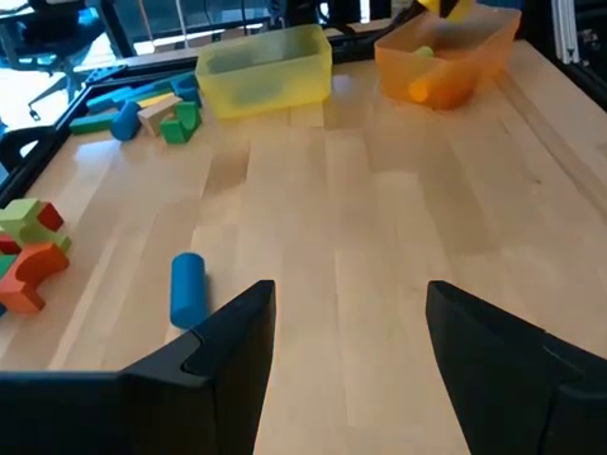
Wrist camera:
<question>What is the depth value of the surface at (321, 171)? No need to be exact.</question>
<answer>46 cm</answer>
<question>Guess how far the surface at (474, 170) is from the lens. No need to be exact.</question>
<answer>42 cm</answer>
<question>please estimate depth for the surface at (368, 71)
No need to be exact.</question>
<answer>63 cm</answer>
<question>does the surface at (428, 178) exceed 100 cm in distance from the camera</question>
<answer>no</answer>
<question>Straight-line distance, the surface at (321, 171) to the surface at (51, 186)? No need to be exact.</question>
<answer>34 cm</answer>
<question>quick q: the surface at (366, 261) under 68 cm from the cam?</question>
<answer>yes</answer>
